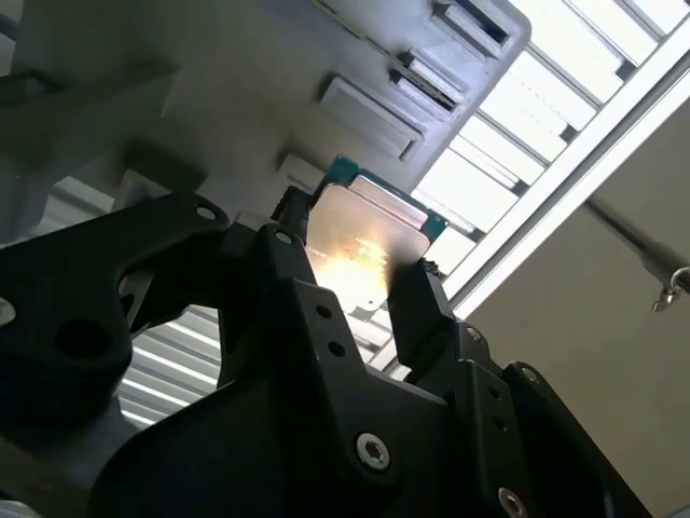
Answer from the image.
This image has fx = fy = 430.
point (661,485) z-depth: 1886 mm
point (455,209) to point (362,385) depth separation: 199 mm
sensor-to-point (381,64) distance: 220 mm
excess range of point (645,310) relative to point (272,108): 1086 mm
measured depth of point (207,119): 235 mm
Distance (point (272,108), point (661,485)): 2460 mm
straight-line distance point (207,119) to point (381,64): 99 mm
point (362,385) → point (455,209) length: 217 mm
